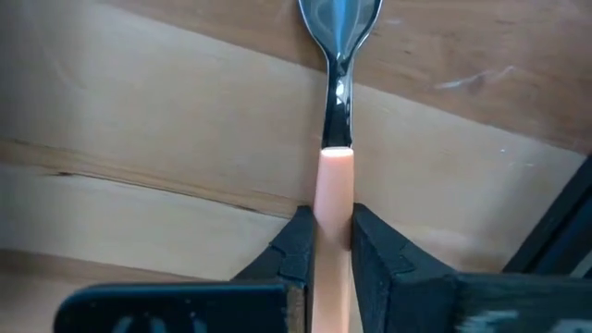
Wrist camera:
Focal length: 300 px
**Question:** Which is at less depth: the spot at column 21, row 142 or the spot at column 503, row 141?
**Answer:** spot at column 21, row 142

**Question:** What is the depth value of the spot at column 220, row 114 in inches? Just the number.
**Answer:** 3.7

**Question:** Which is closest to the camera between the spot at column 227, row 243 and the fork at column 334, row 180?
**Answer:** fork at column 334, row 180

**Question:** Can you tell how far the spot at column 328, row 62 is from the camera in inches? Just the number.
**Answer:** 3.4

